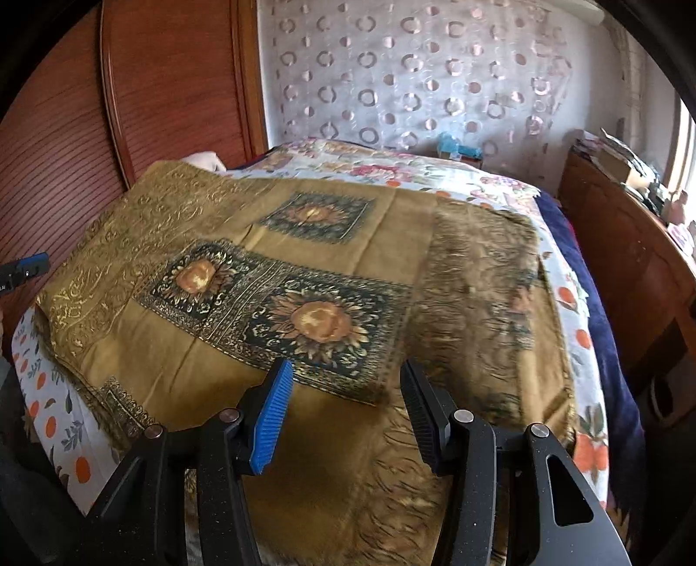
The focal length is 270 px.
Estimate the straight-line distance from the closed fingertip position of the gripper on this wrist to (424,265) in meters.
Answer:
0.09

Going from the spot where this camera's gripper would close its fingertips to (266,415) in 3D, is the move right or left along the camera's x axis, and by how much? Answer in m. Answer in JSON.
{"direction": "left", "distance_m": 0.026}

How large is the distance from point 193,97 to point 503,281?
1.17 m

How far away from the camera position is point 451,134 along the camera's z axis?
1.61 m

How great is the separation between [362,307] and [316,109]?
7.168ft

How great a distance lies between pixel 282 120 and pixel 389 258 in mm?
2306

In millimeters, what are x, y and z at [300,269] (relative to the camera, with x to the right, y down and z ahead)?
(-31, -18, 180)

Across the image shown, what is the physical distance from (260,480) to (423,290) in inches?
5.51

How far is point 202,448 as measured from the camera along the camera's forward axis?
0.187 feet

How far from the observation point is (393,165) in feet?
4.03

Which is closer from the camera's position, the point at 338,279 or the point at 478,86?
the point at 338,279

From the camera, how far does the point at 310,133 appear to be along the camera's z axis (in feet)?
6.29

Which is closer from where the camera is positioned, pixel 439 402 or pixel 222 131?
pixel 439 402

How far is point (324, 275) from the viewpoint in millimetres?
175

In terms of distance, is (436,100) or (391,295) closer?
(391,295)

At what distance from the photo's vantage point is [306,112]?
1.78 metres

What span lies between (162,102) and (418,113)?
165.1cm

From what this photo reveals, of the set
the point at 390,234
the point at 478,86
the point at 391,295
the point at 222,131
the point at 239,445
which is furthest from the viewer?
the point at 478,86

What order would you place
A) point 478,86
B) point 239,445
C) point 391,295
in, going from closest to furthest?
point 239,445
point 391,295
point 478,86

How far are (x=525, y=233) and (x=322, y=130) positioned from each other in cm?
212.3

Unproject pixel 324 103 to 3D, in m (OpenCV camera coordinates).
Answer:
(-0.171, -1.485, 1.698)

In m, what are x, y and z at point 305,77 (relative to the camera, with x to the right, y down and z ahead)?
(-0.313, -1.680, 1.552)

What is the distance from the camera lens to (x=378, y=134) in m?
1.78

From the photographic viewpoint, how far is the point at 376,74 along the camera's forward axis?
1425mm

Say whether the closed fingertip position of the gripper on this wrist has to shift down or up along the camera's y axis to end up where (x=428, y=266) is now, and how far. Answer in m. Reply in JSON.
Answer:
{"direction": "up", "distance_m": 0.058}

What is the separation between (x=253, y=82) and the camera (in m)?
1.52

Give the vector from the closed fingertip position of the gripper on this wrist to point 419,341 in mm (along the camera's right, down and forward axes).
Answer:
(38, -13, 11)
